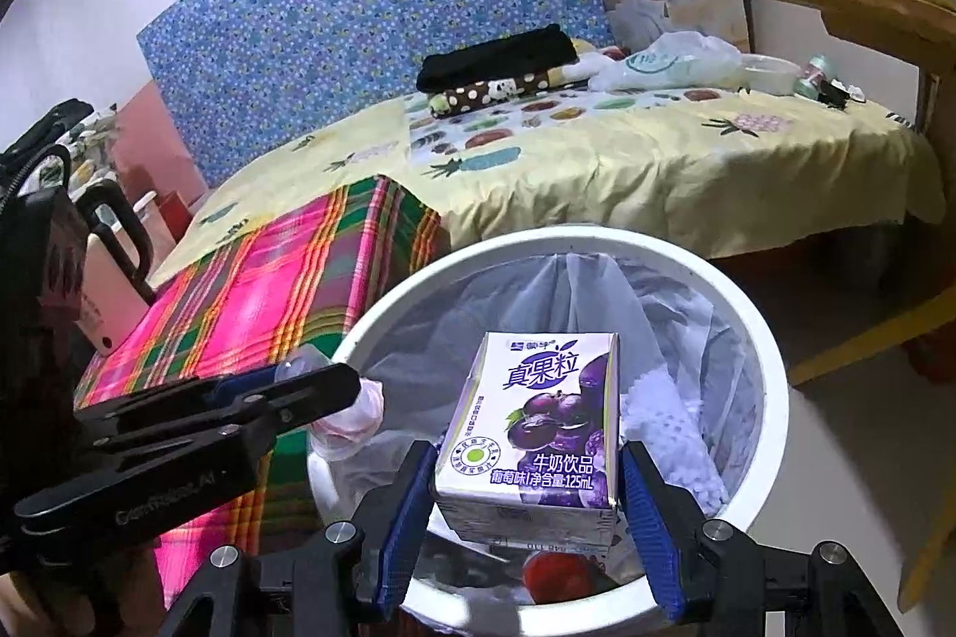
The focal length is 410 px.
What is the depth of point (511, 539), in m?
0.117
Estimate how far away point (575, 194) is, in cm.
53.1
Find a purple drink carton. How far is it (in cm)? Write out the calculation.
Pixel: (527, 469)
Opposite edges: (444, 442), (617, 445)
Size in the image = sqrt((617 - 444)**2 + (445 - 442)**2) = 173 px
Real size ~ 4.9 cm
Distance from the camera = focal length * real size / size in the image = 410 * 4.9 / 173 = 11.6 cm
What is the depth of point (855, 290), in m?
0.783
